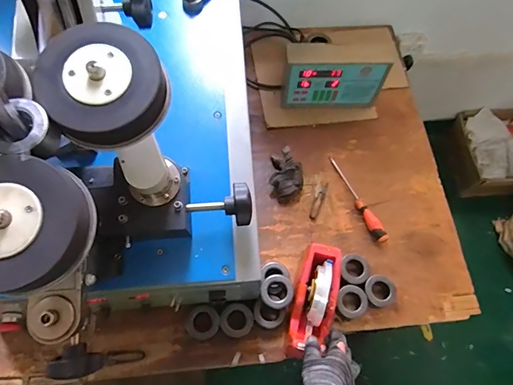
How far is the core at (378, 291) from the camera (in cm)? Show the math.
Opposite edges: (380, 275), (380, 307)
Physical span across the line of sight ≈ 6.4 cm
Apparent span = 307 − 275 = 32 px
Focal length ≈ 370 px
Distance from the camera = focal length × physical span ÷ apparent span = 370 × 6.4 ÷ 32 = 74.0 cm
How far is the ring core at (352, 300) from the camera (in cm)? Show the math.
Opposite edges: (350, 284), (350, 319)
Physical span across the line of sight ≈ 6.9 cm
Apparent span = 319 − 284 = 35 px
Distance from the camera = focal length × physical span ÷ apparent span = 370 × 6.9 ÷ 35 = 72.9 cm
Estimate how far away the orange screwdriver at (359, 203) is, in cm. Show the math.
Opposite edges: (332, 157), (380, 242)
Physical span across the line of sight ≈ 21.7 cm
Apparent span = √((380 − 332)² + (242 − 157)²) = 98 px
Distance from the camera = focal length × physical span ÷ apparent span = 370 × 21.7 ÷ 98 = 81.9 cm
